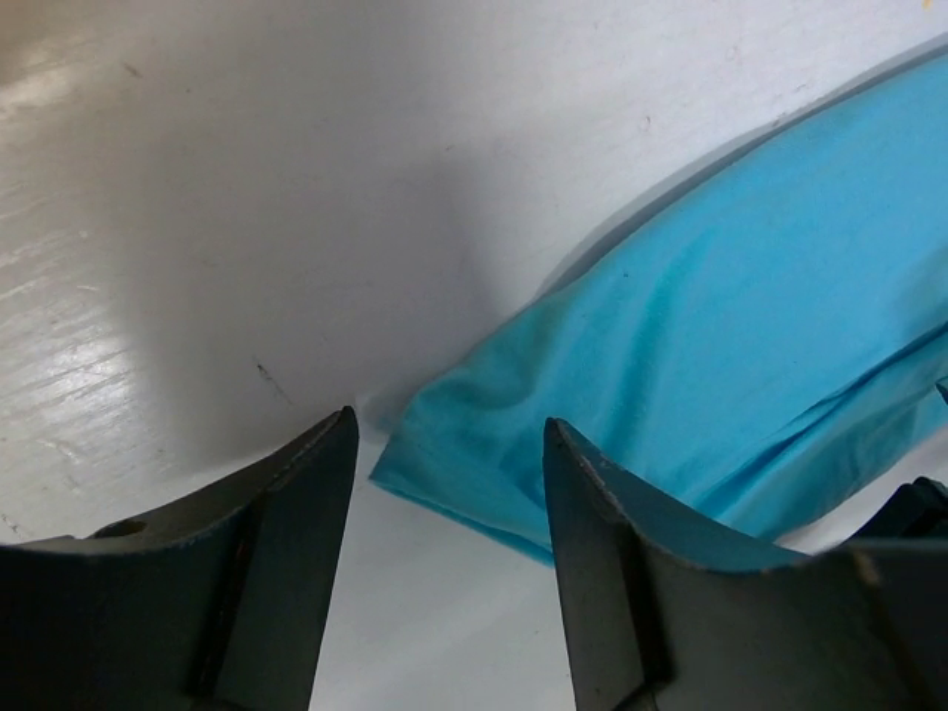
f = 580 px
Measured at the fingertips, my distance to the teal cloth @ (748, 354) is 129 millimeters.
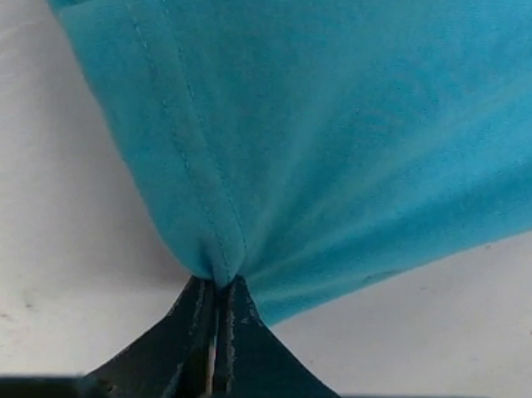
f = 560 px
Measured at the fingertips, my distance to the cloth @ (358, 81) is 63 millimeters.
